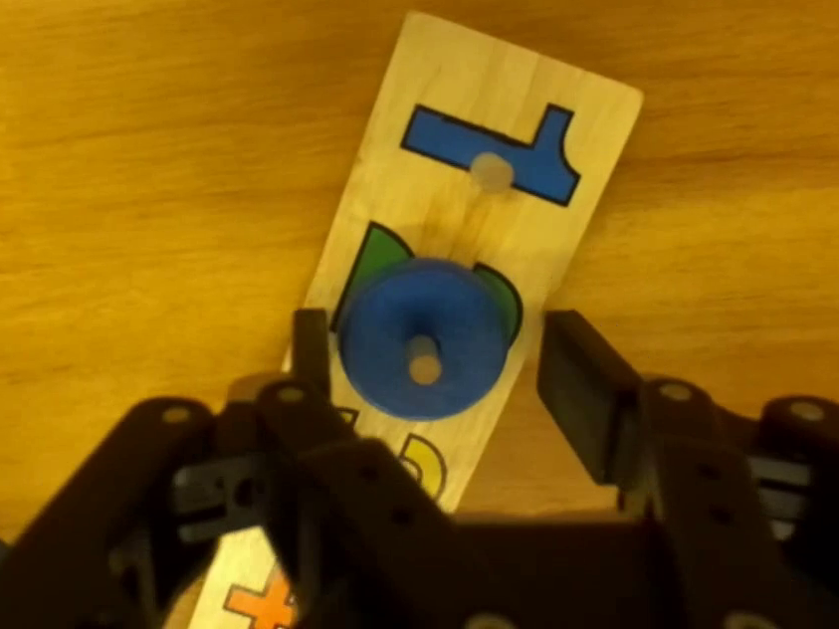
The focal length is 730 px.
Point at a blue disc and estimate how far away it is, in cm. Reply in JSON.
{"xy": [430, 302], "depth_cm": 16.2}
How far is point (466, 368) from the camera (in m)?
0.166
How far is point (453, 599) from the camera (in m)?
0.072
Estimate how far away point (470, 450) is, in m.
0.185
